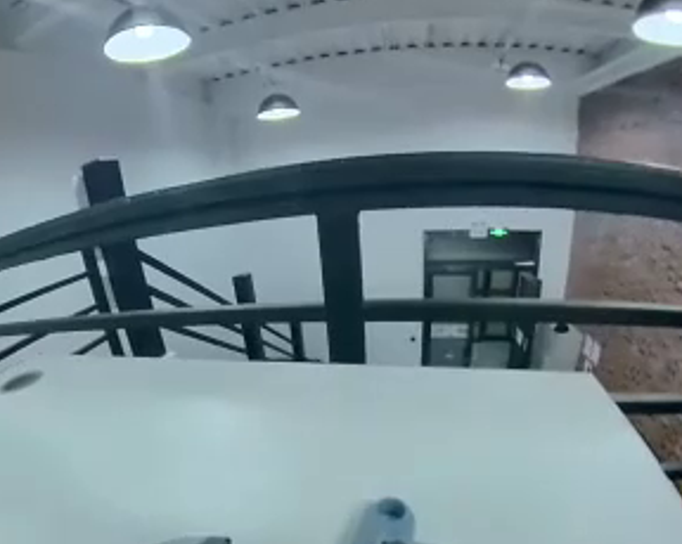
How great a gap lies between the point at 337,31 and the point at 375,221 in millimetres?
2814

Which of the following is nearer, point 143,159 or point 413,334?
point 143,159

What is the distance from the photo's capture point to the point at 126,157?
149.08 inches

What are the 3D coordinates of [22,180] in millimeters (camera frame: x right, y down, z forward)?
(-2655, -944, 2457)

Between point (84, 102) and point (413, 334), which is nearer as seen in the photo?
point (84, 102)

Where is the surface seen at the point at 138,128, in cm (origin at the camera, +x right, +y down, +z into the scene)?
(-237.7, -184.8, 399.5)

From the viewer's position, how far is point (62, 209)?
2882 millimetres

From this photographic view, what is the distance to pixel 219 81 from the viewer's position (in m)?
5.572

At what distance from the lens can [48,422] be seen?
284 mm

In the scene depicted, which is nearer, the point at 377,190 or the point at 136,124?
the point at 377,190

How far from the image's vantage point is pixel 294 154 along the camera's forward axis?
5873mm

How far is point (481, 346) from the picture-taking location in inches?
256.61

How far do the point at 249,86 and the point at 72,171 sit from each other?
340.8 cm

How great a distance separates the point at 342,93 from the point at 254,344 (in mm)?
4102

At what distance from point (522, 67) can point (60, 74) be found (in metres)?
4.790

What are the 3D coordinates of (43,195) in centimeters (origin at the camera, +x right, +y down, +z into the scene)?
(-260.7, -83.8, 267.0)

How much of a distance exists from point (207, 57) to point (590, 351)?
6824mm

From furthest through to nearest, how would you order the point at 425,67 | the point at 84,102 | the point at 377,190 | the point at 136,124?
1. the point at 425,67
2. the point at 136,124
3. the point at 84,102
4. the point at 377,190

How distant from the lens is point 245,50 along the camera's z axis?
4633 mm

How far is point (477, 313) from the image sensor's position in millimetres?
514

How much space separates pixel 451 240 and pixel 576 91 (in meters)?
3.166

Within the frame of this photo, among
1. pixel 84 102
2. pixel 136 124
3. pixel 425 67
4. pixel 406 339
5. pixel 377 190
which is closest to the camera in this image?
pixel 377 190

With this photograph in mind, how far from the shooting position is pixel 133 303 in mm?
1914
